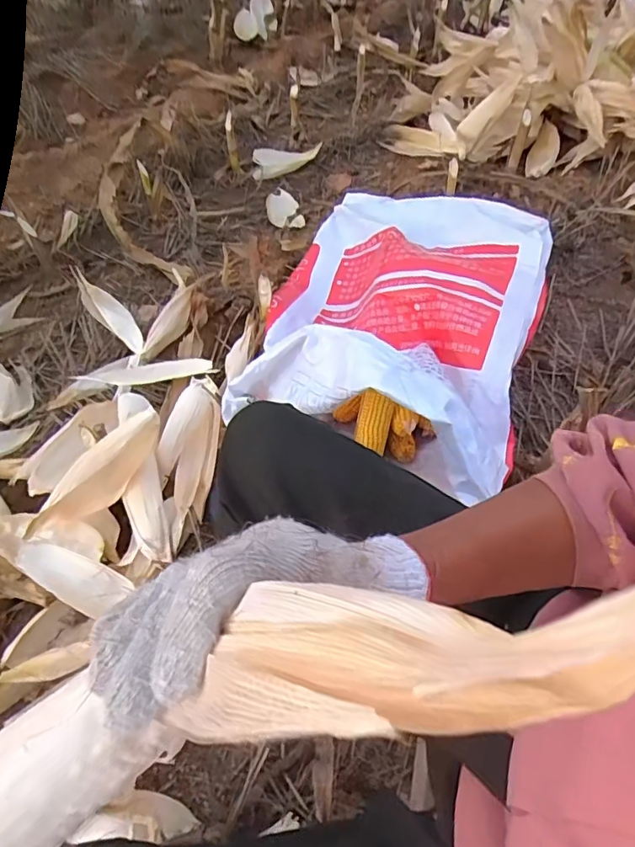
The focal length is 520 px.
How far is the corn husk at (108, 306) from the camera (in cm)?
111.6
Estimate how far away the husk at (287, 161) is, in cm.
163.7
